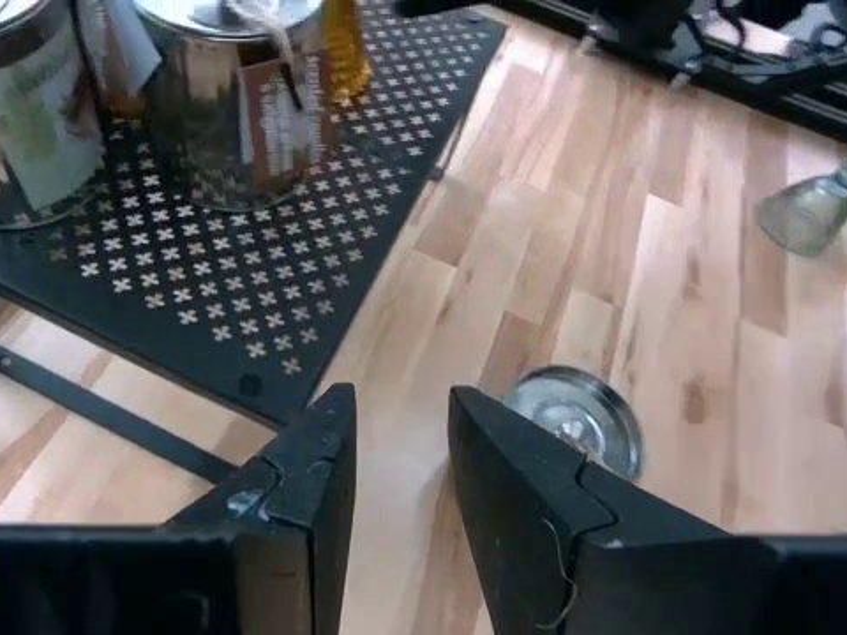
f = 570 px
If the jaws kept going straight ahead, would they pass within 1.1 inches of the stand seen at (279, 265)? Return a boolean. False
